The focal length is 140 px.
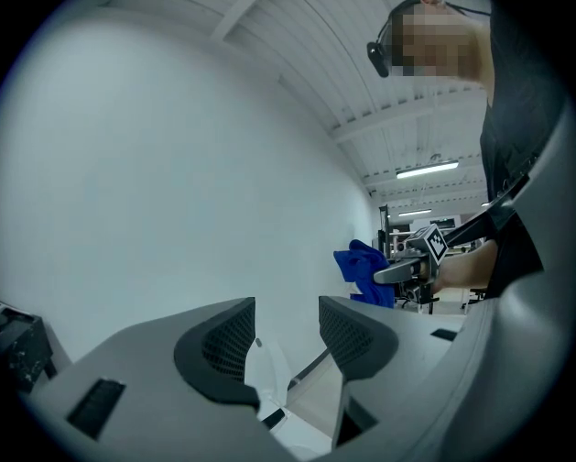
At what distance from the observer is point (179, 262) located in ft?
1.214

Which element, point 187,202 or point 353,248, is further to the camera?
point 187,202

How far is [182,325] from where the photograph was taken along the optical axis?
0.054 m

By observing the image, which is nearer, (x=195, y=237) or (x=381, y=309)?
(x=381, y=309)

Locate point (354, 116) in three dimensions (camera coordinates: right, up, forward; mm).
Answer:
(1019, 1747, 1628)

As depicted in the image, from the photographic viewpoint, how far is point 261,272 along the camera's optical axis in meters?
0.606

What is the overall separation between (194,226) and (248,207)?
0.248m

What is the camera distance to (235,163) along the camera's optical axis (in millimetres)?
581

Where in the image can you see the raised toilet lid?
(267, 376)

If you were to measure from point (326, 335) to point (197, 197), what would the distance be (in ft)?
1.779

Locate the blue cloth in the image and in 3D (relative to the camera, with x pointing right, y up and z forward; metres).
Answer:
[363, 271], at (0.141, -0.077, 0.236)

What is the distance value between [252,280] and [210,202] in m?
0.359

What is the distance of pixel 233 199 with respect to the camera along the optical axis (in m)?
0.552

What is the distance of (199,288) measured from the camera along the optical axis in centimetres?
39.8

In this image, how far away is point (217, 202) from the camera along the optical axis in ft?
1.637

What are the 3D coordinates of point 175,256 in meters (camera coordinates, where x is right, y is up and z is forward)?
(-0.357, -0.081, 0.366)

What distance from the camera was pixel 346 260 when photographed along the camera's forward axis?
0.854ft

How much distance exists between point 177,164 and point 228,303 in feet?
1.820

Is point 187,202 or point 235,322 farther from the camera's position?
point 187,202
